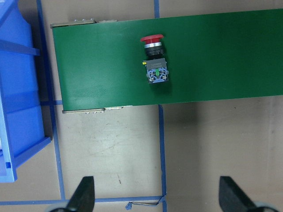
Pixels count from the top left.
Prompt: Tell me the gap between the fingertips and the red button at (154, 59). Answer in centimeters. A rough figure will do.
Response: 24 cm

